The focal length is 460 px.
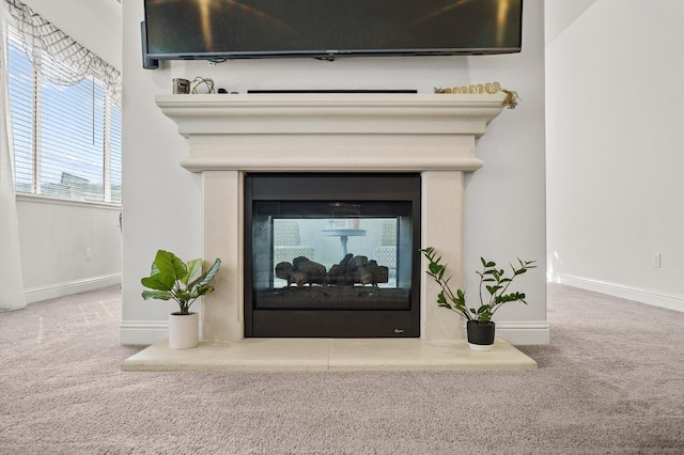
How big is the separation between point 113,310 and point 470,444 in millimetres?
2727

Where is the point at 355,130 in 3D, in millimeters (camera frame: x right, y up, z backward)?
(61, 445, -2131)

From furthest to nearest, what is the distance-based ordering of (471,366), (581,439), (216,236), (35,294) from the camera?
(35,294)
(216,236)
(471,366)
(581,439)

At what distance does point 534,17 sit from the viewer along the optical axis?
229 cm

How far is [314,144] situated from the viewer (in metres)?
2.17

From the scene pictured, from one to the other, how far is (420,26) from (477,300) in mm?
1324

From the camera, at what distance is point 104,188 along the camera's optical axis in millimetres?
4621

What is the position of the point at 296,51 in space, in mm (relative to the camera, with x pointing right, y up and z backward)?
(-210, 813, -2143)

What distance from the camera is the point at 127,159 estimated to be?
7.48 feet

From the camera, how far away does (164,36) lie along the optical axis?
2.16 m

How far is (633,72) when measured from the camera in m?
3.72

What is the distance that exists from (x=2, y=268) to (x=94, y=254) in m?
1.22

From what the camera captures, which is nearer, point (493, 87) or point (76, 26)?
point (493, 87)

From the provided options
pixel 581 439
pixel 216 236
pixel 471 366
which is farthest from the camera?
pixel 216 236

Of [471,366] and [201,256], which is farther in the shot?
[201,256]

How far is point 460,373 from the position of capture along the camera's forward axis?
5.90 feet

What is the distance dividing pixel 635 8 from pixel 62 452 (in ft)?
15.1

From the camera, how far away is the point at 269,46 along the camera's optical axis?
214 cm

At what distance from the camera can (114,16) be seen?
4.39 metres

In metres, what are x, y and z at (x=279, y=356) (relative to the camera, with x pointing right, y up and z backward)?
(-0.26, -0.53, -1.92)

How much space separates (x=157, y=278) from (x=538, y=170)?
6.03 ft

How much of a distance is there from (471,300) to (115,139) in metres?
4.22

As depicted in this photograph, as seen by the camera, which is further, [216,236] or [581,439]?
[216,236]
